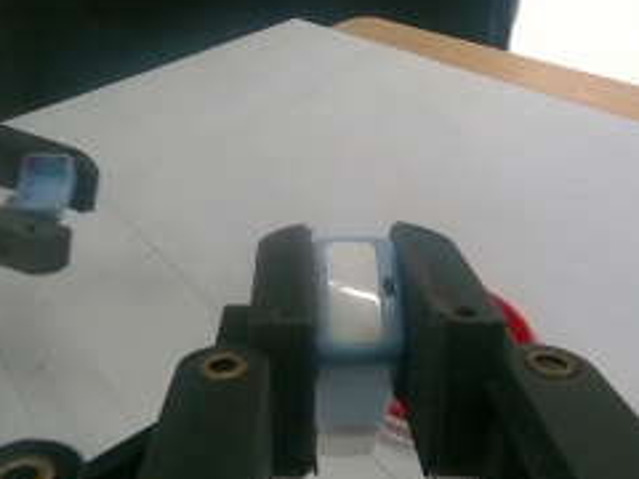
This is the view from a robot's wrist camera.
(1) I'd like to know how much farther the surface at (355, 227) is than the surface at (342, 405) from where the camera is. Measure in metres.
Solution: 0.225 m
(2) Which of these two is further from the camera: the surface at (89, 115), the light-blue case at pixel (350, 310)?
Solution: the surface at (89, 115)
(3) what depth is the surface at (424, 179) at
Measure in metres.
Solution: 0.352 m
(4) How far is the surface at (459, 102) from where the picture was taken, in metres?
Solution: 0.429 m
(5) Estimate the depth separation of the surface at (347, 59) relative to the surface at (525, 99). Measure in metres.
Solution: 0.083 m
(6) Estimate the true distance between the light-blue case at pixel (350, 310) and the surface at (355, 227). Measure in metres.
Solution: 0.232 m
